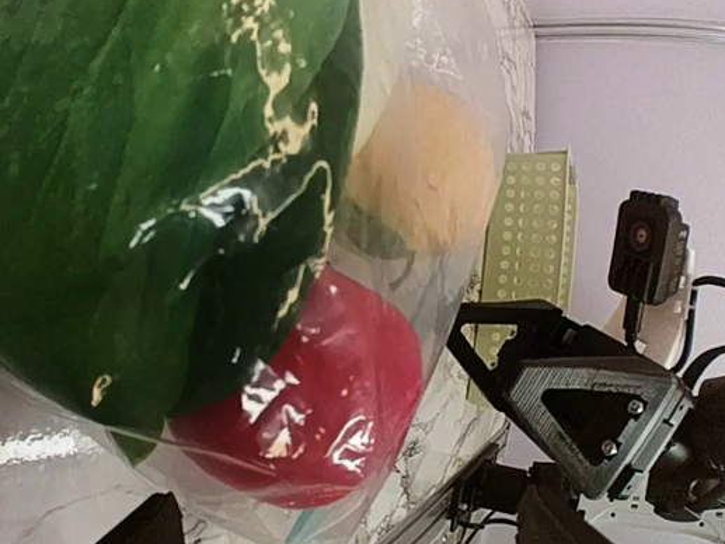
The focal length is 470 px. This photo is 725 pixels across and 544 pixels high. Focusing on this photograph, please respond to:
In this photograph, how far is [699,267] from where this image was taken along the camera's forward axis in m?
0.65

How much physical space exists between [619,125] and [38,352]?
34.64 inches

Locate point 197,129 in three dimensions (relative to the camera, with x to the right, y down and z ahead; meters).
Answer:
(-0.025, -0.022, 0.068)

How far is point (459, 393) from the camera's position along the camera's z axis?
0.45m

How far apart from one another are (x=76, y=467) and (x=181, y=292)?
8.4 cm

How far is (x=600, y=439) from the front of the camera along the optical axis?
0.591 ft

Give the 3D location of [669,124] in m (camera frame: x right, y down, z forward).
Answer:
(0.540, -0.258, 0.686)

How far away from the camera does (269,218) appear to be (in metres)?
0.08

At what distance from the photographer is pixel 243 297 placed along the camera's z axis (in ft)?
0.28

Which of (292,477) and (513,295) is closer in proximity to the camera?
(292,477)

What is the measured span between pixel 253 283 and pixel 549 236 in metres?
0.42

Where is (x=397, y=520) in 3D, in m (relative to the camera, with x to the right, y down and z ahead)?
(0.029, 0.198, 0.342)

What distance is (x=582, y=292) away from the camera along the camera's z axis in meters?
0.73

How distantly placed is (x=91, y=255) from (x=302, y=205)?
0.04 m

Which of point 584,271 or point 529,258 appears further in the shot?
point 584,271

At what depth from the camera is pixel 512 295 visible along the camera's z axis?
463 mm

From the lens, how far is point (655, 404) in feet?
0.57

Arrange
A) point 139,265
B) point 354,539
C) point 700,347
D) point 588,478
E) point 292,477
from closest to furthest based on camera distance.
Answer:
1. point 139,265
2. point 292,477
3. point 588,478
4. point 354,539
5. point 700,347

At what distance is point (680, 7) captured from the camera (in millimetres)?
622

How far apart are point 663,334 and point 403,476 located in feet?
0.72

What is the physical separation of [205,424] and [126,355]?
0.081 ft

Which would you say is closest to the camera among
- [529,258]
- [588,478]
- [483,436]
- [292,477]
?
[292,477]
